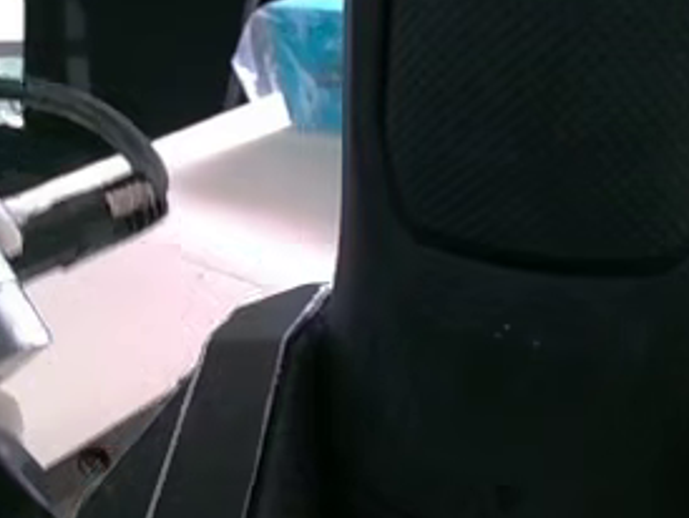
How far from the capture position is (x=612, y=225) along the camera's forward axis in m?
0.066

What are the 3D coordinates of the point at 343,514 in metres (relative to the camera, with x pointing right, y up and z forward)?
(0.000, -0.022, 0.085)

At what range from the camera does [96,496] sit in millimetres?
68

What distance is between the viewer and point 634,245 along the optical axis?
0.217 ft

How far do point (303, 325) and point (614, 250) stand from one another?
1.19 inches

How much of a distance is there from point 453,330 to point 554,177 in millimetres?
14

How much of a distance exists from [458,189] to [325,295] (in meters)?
0.028

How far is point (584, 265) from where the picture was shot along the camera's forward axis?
6.7 centimetres

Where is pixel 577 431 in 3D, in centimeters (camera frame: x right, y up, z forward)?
(1.7, -1.3, 7.2)

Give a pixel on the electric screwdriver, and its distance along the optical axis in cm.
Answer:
(584, 235), 6.6 cm

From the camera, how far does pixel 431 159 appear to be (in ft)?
0.224

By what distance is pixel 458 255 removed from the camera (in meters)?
0.070

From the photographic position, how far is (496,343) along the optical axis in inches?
2.77

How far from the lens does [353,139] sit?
73 mm
